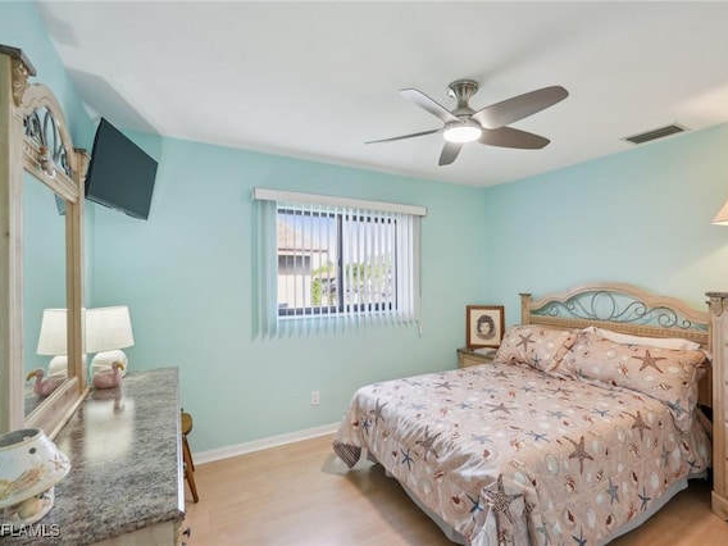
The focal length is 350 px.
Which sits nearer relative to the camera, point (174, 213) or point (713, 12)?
point (713, 12)

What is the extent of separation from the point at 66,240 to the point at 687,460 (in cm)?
350

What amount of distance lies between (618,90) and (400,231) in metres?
2.09

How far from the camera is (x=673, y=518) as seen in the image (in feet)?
6.32

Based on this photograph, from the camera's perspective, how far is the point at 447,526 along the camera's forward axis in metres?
1.77

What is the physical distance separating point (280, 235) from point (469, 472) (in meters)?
2.27

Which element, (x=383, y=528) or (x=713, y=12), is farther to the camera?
(x=383, y=528)

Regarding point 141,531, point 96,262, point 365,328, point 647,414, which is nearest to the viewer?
point 141,531

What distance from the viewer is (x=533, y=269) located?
3.62 meters

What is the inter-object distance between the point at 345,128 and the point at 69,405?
213cm

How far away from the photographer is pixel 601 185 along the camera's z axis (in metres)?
2.99

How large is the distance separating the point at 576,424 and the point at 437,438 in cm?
74

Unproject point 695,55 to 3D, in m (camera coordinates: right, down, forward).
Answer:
(1.57, -1.03, 1.57)

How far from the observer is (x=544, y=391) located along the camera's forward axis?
91.4 inches

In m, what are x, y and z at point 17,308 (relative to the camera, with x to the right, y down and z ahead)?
(-0.91, 0.09, 0.97)

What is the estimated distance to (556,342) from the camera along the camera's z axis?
282 cm

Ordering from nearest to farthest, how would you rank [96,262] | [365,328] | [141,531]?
[141,531]
[96,262]
[365,328]

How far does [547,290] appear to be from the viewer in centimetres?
347

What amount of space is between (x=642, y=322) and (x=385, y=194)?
2505 mm

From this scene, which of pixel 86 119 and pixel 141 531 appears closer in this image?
pixel 141 531

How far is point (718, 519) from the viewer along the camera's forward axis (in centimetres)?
189

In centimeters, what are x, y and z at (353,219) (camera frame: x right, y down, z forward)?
(-9, -51, 334)

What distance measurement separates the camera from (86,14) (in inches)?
57.6
